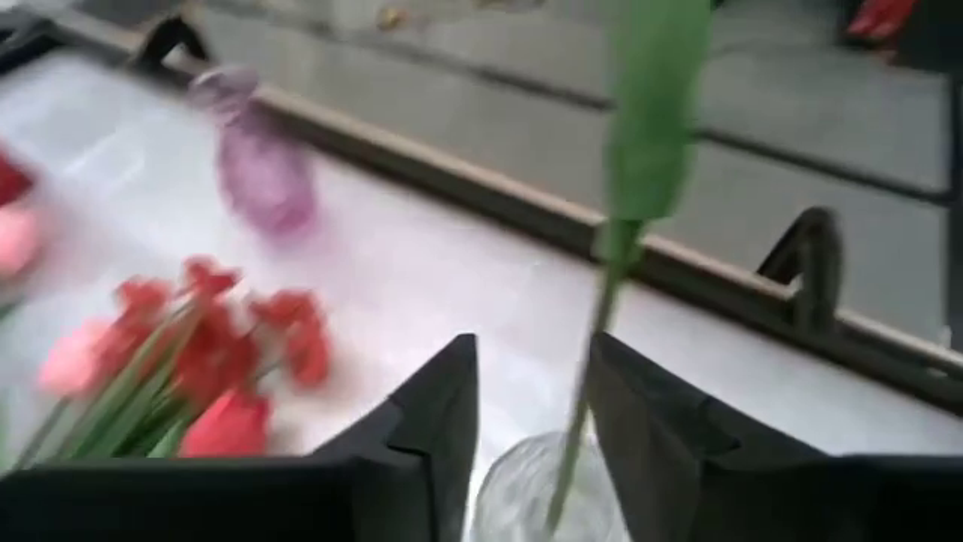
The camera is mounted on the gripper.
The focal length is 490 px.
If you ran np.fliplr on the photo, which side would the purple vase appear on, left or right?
right
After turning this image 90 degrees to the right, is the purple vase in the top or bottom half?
top
